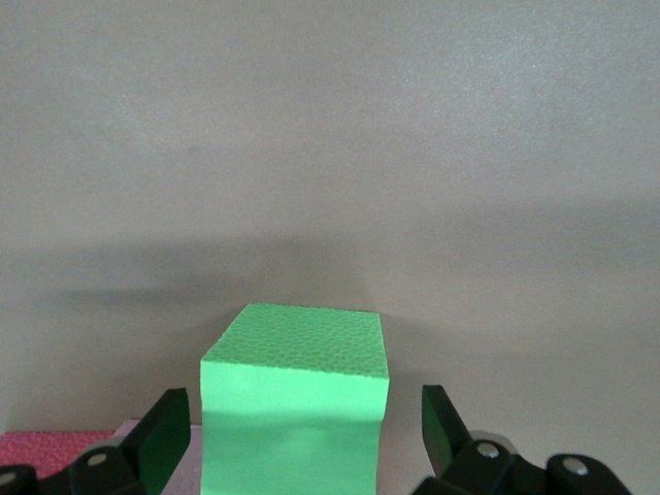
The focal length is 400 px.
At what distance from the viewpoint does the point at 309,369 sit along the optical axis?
11.7 centimetres

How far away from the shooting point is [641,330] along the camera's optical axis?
0.179m

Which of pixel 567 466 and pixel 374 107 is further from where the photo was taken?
pixel 374 107

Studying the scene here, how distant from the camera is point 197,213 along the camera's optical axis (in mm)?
177

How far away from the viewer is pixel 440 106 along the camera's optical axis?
16.5 centimetres

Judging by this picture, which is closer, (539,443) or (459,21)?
(459,21)

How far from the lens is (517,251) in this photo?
0.174 metres

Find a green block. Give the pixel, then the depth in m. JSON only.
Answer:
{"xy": [294, 396], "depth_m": 0.118}

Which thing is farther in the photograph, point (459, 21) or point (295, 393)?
point (459, 21)

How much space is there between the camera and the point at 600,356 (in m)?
0.182

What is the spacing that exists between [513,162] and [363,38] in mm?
81

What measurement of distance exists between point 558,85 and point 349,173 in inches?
3.64

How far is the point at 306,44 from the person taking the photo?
0.163 metres

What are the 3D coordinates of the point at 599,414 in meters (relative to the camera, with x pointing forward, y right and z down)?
(0.187, 0.126, 0.078)

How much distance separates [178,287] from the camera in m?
0.184

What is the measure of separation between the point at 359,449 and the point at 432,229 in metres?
0.095

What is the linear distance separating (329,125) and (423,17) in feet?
0.185

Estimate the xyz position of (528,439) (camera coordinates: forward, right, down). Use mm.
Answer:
(190, 94, 92)
